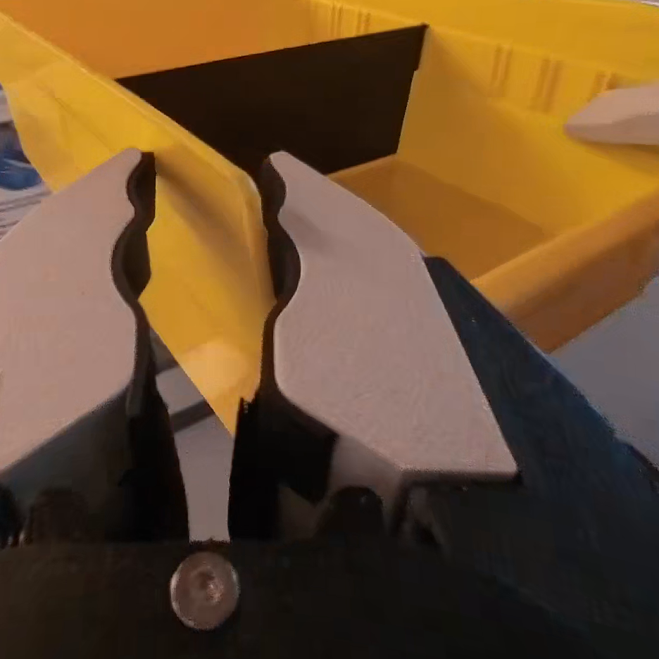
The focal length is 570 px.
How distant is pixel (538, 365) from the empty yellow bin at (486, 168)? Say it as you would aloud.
Twenty-three centimetres
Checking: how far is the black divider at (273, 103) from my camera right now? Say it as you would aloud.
Twenty-five centimetres
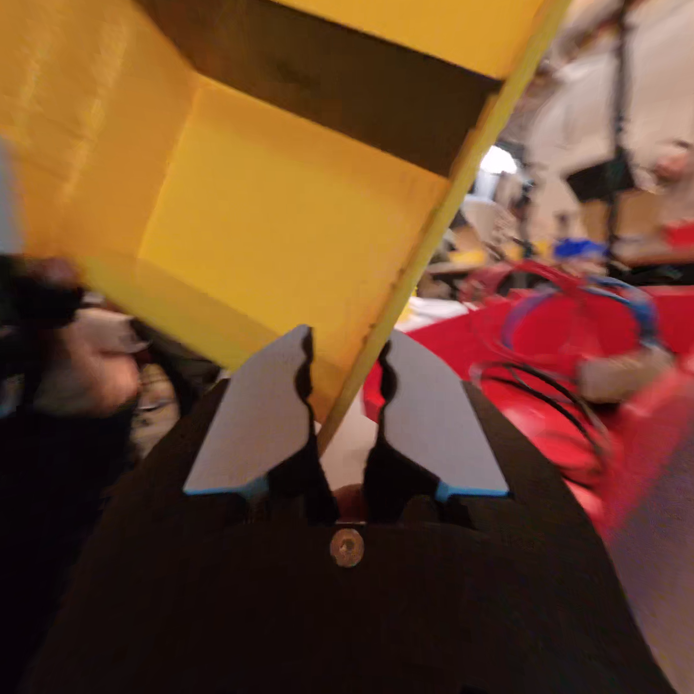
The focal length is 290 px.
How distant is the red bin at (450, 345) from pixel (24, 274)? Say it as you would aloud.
Thirty-seven centimetres
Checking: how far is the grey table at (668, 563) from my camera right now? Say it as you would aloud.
Sixteen centimetres
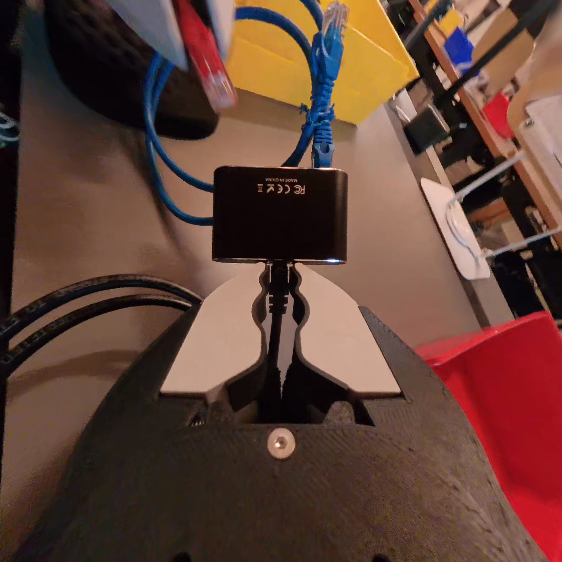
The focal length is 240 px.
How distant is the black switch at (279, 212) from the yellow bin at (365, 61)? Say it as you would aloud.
Thirty-one centimetres
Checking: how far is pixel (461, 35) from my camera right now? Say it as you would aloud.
One hundred fifty-five centimetres
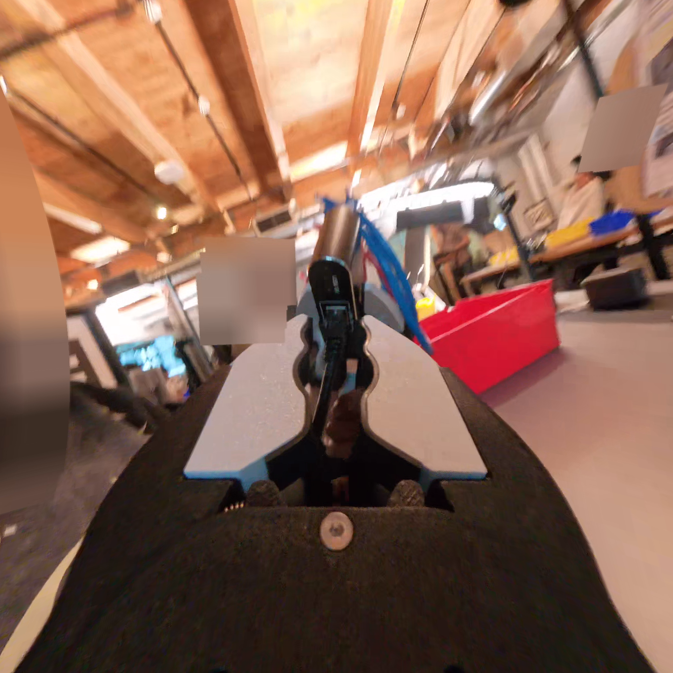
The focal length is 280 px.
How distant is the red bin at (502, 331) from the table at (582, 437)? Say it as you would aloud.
Eighteen centimetres
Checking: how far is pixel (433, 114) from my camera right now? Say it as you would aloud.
Four hundred twenty-six centimetres
